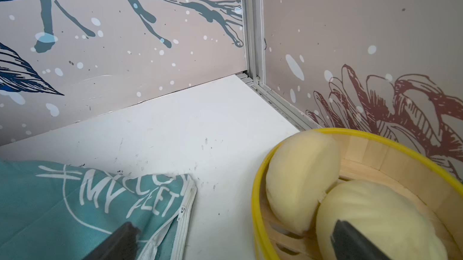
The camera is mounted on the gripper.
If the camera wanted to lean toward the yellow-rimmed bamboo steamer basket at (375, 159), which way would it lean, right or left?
Right.
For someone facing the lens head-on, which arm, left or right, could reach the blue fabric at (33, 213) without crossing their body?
Right.
